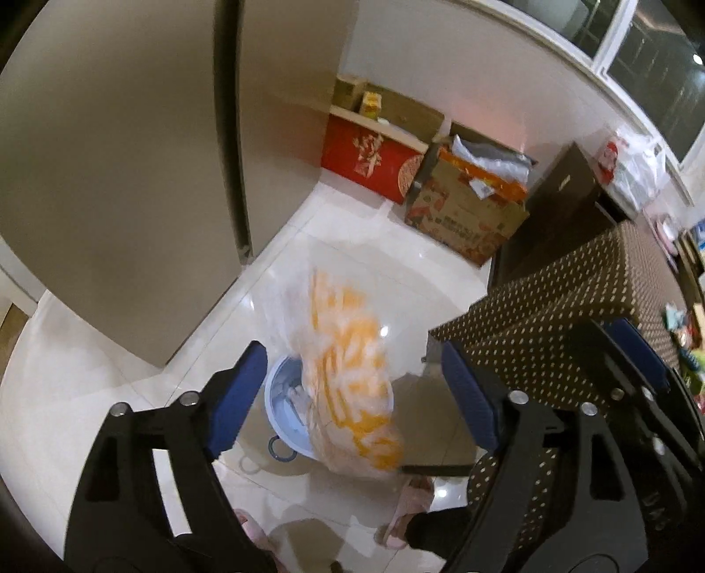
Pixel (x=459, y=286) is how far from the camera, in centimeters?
99.7 cm

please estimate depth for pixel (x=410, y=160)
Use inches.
37.9 in

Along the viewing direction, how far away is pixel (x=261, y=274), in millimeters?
844 mm

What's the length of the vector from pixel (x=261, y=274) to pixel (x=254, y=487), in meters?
0.653 m

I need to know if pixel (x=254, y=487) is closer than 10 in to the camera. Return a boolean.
False

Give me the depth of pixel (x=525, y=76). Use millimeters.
660 mm

